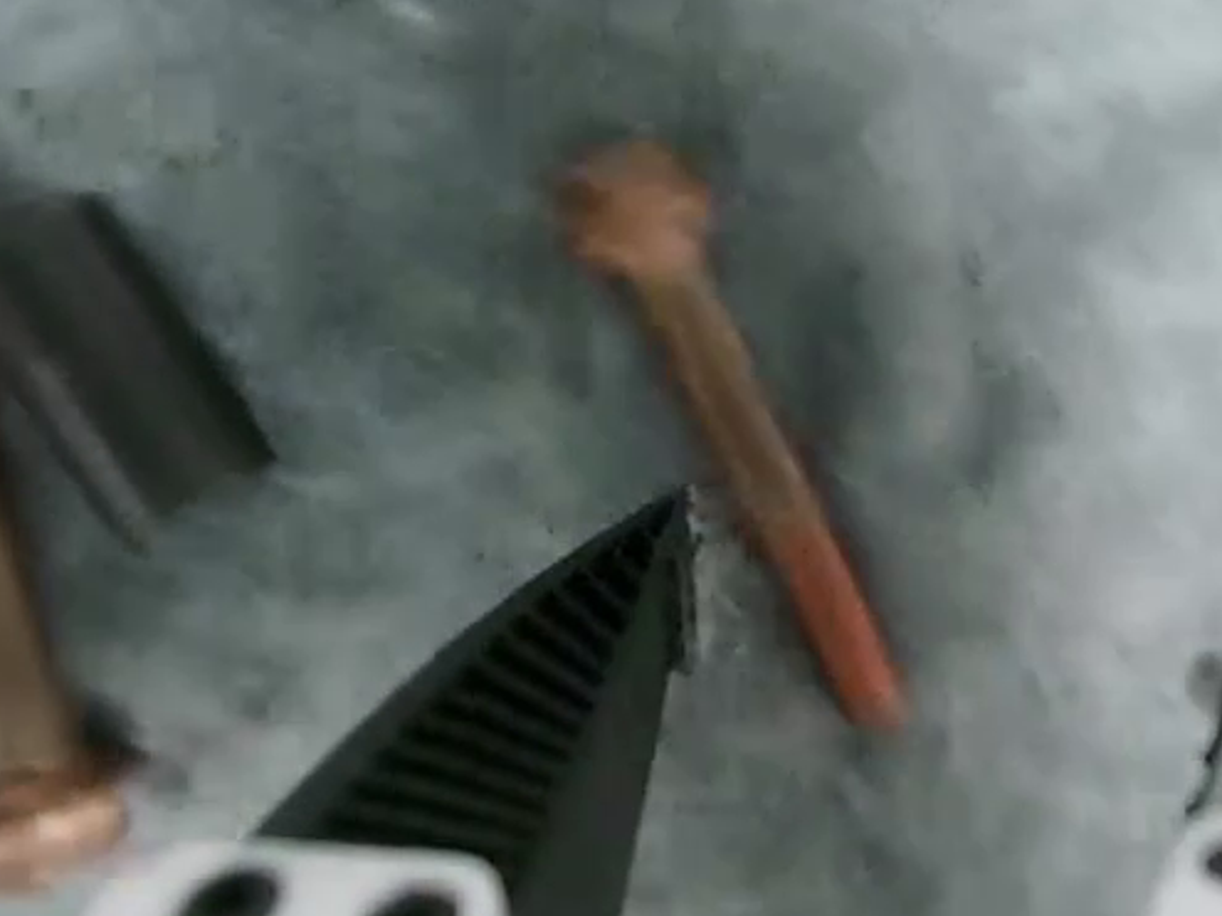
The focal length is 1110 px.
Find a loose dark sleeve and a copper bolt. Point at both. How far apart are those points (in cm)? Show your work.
Loose dark sleeve: at (97, 366), depth ~ 11.0 cm
Copper bolt: at (727, 428), depth ~ 12.7 cm
Gap across the image ~ 6.2 cm
Depth gap = 12.7 - 11.0 = 1.7 cm
Total distance = sqrt(gap across the image**2 + depth gap**2) = sqrt(6.2**2 + 1.7**2) = 6.4 cm
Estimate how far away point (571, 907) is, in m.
0.088
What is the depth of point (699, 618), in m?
0.134
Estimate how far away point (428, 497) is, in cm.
12.8
